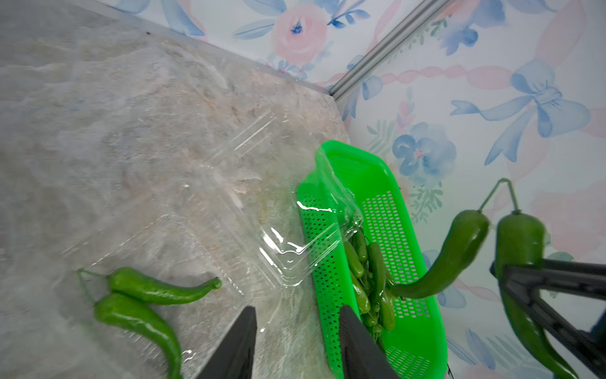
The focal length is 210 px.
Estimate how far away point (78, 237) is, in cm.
19.0
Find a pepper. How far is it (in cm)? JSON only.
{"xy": [121, 311], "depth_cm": 17.2}
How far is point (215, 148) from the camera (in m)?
0.313
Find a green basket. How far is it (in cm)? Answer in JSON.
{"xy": [415, 342], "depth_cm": 40.1}
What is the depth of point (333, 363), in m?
0.301
